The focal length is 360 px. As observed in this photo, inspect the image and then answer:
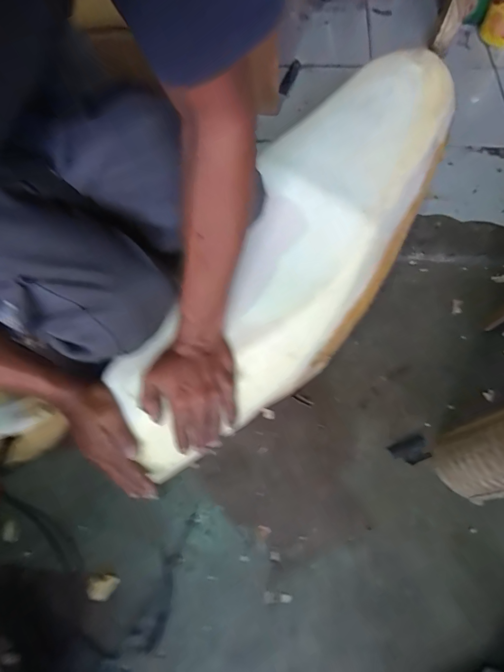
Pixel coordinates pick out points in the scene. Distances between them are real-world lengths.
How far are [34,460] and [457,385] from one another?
63.8cm

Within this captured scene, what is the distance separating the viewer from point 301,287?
0.48 metres

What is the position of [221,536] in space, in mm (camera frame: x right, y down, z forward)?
(-39, 262, 467)

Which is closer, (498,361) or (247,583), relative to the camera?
(247,583)

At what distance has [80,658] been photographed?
0.41 m

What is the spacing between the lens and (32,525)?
473mm

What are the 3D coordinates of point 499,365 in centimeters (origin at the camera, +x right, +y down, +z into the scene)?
(39.0, 4.7, 56.0)

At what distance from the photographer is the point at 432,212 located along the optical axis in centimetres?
68.9

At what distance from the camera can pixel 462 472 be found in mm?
444

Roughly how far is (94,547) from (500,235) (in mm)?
840

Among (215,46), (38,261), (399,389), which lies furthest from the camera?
(399,389)

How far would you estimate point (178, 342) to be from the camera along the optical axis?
0.44 m

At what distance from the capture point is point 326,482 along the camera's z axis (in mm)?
491

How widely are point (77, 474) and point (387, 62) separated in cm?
73.1

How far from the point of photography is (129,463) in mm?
444

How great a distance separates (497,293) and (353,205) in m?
0.34

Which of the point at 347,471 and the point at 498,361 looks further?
the point at 498,361

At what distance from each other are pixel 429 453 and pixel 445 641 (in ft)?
0.68

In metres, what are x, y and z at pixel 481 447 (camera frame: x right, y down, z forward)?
(0.261, 0.126, 0.405)

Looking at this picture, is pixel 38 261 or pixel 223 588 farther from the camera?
pixel 223 588

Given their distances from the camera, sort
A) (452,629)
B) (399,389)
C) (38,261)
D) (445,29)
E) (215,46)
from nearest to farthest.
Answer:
(215,46) < (38,261) < (452,629) < (399,389) < (445,29)

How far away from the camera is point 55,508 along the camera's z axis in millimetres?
490

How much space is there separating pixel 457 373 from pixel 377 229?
0.27 meters
